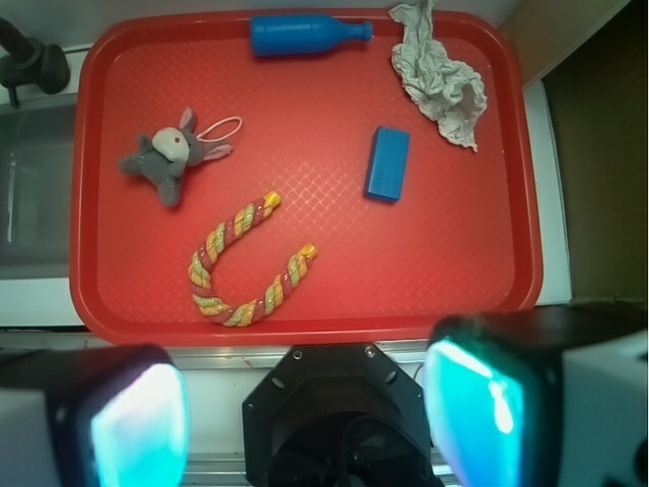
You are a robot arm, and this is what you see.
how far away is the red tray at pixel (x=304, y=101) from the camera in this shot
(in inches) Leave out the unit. 12
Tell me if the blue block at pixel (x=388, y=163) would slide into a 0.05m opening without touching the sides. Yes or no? yes
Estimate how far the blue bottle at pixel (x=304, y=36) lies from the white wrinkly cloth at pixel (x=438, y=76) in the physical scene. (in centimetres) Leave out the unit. 12
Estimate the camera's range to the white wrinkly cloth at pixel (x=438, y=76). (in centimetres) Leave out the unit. 29
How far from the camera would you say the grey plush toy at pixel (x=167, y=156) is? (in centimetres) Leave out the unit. 25
